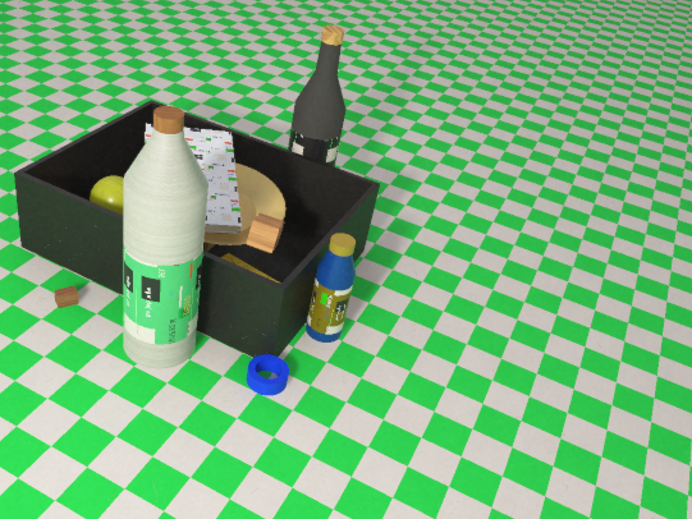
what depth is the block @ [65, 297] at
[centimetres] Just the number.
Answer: 89.5
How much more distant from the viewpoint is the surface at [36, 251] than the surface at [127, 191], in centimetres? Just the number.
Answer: 24.6
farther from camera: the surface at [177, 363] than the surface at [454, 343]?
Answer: No.
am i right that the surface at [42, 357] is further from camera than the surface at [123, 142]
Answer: No.
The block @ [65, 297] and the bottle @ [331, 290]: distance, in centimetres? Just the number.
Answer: 33.6
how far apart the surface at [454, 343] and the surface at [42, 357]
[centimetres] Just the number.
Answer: 52.4
